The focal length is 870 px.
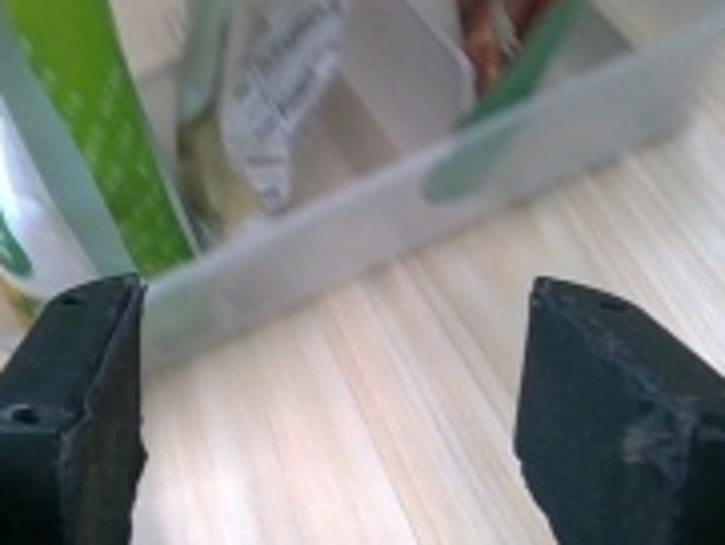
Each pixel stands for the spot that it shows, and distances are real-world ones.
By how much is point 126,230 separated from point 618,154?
147 mm

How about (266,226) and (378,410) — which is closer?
(266,226)

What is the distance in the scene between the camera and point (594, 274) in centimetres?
25.4

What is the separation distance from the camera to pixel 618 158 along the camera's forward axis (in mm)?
274

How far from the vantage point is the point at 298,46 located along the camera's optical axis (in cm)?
23.3

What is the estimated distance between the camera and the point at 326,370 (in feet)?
0.820

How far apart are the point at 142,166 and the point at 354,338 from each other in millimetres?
81

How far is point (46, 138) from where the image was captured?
7.53 inches

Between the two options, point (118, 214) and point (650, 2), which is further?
point (650, 2)

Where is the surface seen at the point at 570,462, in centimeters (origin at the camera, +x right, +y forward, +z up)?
(2.2, 9.6, -2.0)

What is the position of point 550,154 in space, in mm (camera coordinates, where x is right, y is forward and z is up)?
(51, 249, 32)

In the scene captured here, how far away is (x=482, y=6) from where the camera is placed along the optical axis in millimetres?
280

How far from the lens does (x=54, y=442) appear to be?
6.7cm

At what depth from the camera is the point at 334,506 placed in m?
0.228

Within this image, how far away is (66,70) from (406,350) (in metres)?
0.120

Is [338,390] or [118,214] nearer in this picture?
[118,214]

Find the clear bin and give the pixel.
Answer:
(438, 166)

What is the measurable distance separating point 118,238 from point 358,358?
0.079 meters
